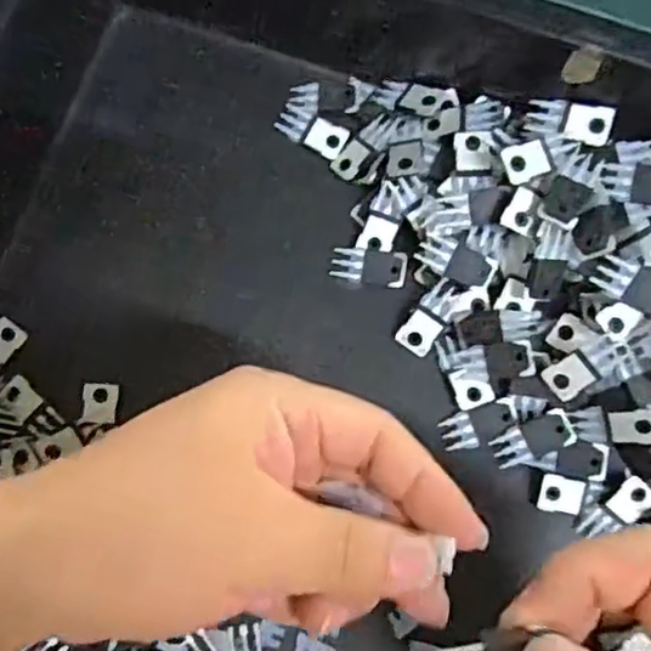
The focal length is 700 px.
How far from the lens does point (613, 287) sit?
0.963ft

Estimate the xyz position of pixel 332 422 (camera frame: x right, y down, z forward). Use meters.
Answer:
(0.001, 0.028, 0.212)

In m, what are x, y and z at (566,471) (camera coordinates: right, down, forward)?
(0.101, 0.062, 0.311)

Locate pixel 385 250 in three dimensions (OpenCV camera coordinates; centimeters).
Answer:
(2.6, -3.5, 32.4)

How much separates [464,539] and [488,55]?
0.210 meters

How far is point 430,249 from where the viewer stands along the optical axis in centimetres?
31.1

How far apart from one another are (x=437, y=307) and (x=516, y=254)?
4.1cm

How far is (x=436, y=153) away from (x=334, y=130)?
5.0 centimetres

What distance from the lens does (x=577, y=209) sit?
28.8cm

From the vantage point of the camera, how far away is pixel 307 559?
21.4 cm

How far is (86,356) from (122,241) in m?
0.057

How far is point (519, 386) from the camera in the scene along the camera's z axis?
1.021 feet

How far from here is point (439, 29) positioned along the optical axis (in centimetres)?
31.7

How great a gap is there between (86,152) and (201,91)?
6.2 cm

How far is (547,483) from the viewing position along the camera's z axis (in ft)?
1.009

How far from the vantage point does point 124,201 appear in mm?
330

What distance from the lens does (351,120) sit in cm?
33.3

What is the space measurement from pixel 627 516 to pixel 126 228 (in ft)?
0.832
